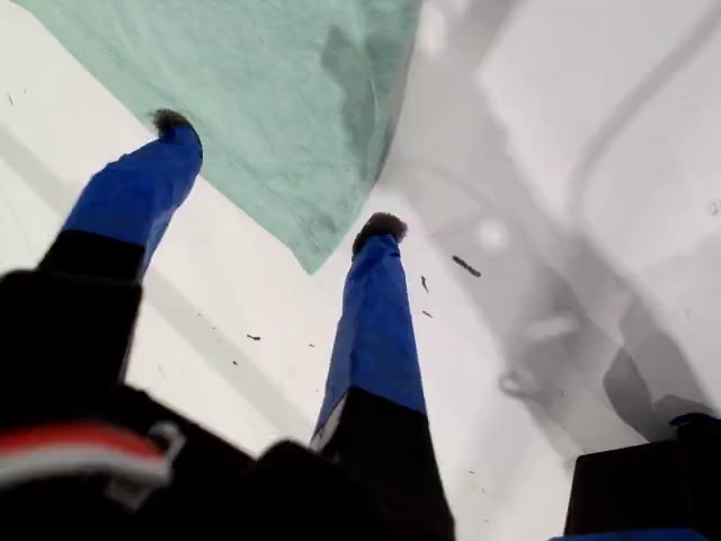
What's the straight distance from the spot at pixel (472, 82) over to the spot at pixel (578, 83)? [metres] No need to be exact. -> 0.04 m
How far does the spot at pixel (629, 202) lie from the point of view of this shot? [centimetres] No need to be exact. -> 21 cm
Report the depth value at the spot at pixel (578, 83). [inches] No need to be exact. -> 8 in
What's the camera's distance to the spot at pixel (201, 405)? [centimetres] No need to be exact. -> 38 cm
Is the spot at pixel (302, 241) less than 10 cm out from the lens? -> no
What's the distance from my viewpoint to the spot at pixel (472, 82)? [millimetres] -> 215 mm
